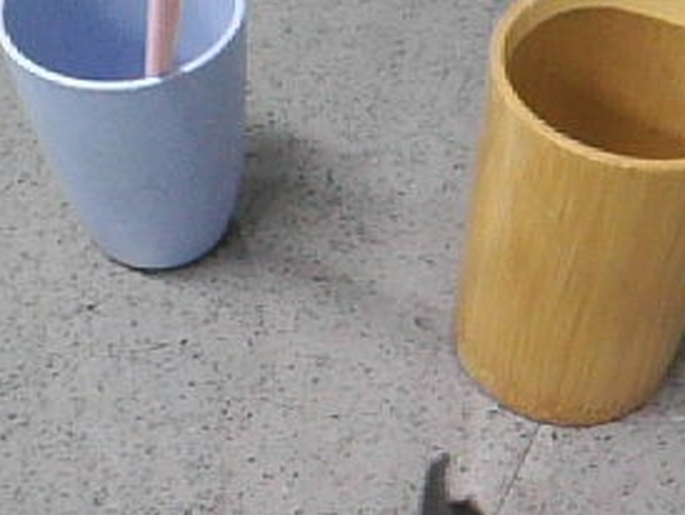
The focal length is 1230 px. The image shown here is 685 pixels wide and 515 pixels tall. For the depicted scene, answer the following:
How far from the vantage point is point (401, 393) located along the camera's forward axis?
1.407ft

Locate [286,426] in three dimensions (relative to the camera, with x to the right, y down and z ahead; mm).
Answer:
(-19, 58, 421)

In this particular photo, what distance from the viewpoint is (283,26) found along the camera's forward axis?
55.3 centimetres

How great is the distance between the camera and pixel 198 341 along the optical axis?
1.456ft

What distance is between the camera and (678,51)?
37.5 centimetres

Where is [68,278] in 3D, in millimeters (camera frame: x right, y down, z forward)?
(-101, 8, 462)

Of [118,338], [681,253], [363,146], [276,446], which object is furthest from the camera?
[363,146]

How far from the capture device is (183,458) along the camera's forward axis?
413 millimetres

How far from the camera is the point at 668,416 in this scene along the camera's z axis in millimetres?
424

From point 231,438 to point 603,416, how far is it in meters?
0.127

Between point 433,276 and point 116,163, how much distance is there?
129 mm

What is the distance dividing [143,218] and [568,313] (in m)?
0.152

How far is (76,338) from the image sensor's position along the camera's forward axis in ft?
1.458

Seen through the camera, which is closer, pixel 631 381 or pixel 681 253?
pixel 681 253

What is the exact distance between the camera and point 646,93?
0.393m

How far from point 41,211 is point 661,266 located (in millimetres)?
246

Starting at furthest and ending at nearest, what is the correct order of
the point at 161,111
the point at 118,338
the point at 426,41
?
the point at 426,41 > the point at 118,338 > the point at 161,111

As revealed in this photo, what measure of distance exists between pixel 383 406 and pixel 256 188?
4.45 inches

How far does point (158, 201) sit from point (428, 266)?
0.352 feet

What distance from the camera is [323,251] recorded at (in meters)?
0.470

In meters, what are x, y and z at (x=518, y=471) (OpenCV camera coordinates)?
(0.059, 0.072, 0.409)

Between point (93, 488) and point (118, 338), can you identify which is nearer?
point (93, 488)

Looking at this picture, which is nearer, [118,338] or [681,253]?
[681,253]
